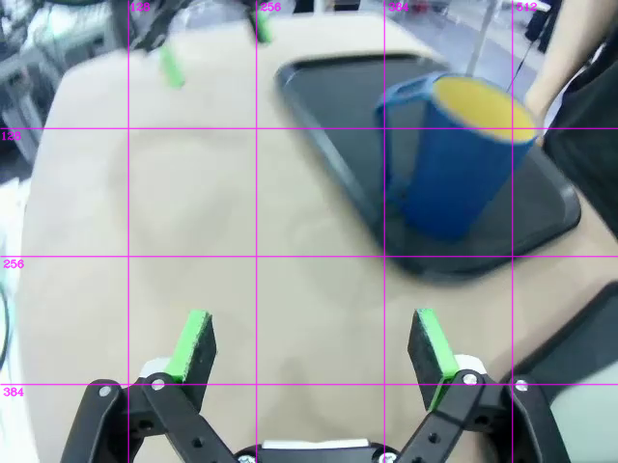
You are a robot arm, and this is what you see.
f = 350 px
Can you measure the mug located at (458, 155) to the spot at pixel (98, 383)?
21.9 cm
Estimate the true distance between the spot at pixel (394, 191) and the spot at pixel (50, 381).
32.4 cm
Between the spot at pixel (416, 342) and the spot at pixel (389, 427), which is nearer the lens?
The spot at pixel (416, 342)
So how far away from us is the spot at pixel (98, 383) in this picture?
8.4 cm
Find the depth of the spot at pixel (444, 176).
22.3 cm
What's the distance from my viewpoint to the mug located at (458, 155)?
20.4 cm
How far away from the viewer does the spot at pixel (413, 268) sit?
25.3 cm
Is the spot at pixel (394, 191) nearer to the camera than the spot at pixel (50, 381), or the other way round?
The spot at pixel (50, 381)
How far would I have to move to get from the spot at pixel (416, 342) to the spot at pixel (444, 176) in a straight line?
13.6 cm
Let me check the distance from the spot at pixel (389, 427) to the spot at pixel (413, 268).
11.6 cm
